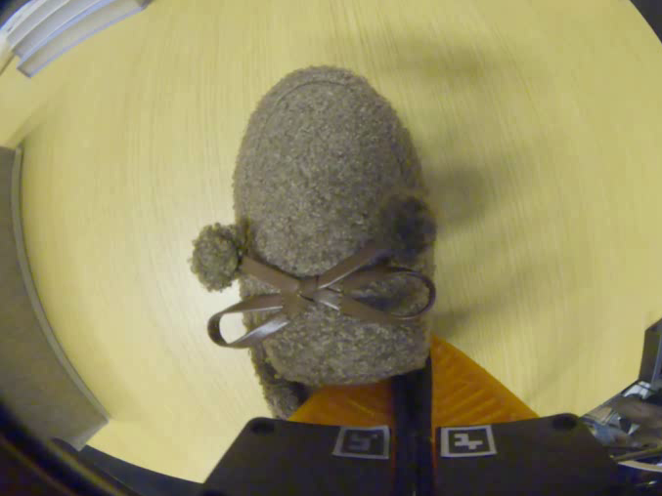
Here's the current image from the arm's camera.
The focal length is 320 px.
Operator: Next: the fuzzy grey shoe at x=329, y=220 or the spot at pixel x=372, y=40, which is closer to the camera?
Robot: The fuzzy grey shoe at x=329, y=220.
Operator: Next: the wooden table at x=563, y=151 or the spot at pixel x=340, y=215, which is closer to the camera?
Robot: The spot at pixel x=340, y=215.
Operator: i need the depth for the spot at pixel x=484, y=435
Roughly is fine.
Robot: 6 centimeters.
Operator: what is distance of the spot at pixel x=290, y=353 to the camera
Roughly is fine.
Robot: 10 centimeters.
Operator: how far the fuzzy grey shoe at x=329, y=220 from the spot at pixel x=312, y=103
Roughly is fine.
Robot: 5 centimeters.
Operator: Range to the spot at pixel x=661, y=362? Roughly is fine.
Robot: 15 centimeters.
